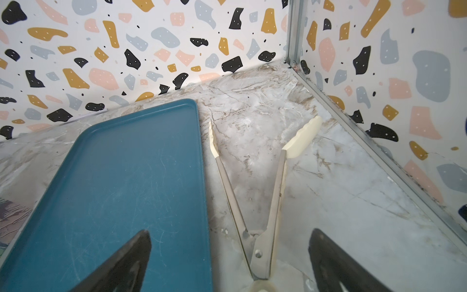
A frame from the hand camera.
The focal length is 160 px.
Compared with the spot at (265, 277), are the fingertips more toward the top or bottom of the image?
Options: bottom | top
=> top
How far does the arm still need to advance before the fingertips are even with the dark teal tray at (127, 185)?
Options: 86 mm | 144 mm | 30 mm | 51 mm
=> 144 mm
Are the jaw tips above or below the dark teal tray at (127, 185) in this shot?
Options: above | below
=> below
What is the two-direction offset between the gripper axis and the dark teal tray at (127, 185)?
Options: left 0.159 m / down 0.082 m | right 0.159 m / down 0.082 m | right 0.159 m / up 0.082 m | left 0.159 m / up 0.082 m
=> left 0.159 m / down 0.082 m
